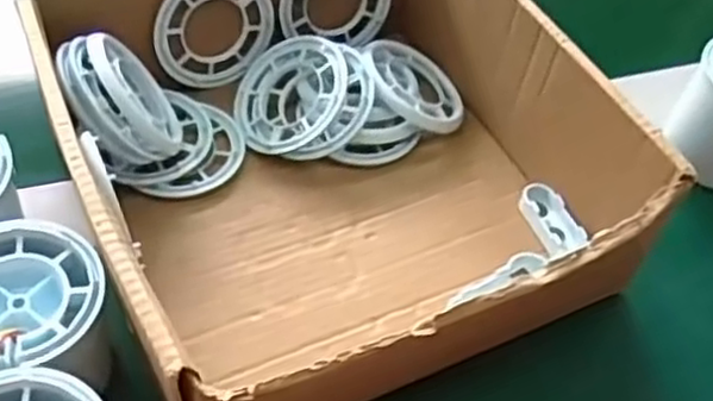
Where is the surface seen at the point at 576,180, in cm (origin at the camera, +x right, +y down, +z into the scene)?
(9.2, -0.8, 35.0)

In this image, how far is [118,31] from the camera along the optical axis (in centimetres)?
35.4

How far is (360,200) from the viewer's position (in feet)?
1.18

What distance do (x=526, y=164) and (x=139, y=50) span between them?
181mm

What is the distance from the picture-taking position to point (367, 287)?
330 mm

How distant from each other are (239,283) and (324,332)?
3.9 centimetres

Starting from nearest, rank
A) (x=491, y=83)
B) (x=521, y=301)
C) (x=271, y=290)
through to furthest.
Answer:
(x=521, y=301) → (x=271, y=290) → (x=491, y=83)

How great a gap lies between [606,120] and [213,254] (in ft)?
0.53

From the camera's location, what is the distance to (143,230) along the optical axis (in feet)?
1.08

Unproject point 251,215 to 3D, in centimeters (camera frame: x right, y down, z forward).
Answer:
(-4.4, 0.7, 34.6)

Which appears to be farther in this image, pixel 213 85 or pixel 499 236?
pixel 213 85

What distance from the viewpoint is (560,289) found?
267 mm

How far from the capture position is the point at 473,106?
0.40 meters

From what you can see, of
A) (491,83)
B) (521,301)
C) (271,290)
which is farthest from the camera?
(491,83)

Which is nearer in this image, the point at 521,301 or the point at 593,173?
the point at 521,301

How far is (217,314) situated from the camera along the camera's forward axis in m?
0.31

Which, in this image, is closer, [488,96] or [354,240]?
[354,240]

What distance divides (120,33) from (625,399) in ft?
0.84

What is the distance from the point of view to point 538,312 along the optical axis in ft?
0.87

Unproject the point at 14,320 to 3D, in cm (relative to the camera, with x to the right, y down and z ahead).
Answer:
(-11.0, 3.9, 26.0)

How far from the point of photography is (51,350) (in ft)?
0.81

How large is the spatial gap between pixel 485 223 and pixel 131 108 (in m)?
0.15

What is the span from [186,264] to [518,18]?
17.1 cm
